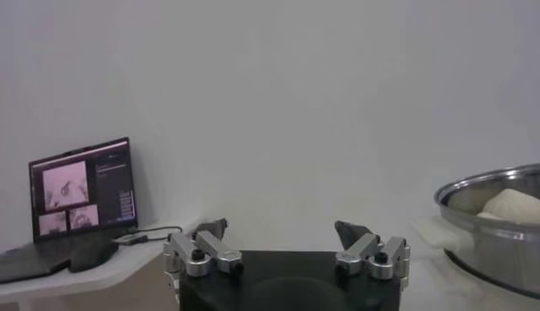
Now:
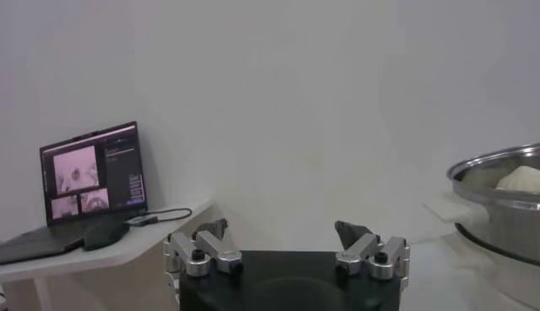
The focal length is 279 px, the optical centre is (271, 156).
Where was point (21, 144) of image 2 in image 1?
[10, 159]
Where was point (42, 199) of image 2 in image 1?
[29, 215]
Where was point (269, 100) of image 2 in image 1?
[262, 118]
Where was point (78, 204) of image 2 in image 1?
[67, 220]
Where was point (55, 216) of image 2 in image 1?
[42, 233]
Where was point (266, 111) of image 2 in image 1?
[258, 128]
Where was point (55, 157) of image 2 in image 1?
[44, 172]
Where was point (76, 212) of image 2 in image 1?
[64, 229]
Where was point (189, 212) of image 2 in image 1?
[179, 230]
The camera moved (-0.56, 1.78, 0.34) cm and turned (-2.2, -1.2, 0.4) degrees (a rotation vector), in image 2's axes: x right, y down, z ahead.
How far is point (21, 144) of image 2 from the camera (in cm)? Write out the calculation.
Same point in image 1: (10, 159)
Lens distortion: small
Corrected for the turn = (10, 159) rotated by (2.2, 1.2, -0.4) degrees = (21, 150)
Shift in y = 150 - 144 = 6 px, too small to triangulate
Estimated depth ≈ 92.3 cm
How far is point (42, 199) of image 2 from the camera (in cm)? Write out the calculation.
Same point in image 1: (29, 215)
Lens distortion: small
Corrected for the turn = (29, 215) rotated by (2.2, 1.2, -0.4) degrees = (41, 205)
Shift in y = 205 - 199 = 6 px, too small to triangulate
Estimated depth ≈ 91.5 cm
